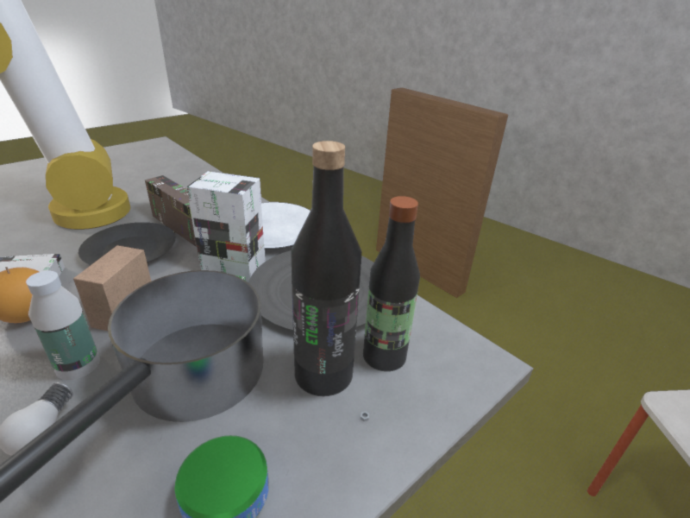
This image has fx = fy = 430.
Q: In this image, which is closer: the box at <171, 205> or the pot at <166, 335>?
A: The closer one is the pot.
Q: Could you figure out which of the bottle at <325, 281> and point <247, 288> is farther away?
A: Farther: point <247, 288>
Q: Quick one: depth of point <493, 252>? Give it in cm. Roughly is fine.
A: It's 267 cm away.
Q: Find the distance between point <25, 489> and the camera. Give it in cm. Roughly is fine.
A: Looks like 42 cm.
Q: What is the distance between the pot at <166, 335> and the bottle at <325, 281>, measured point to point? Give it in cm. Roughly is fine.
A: Close to 29 cm.
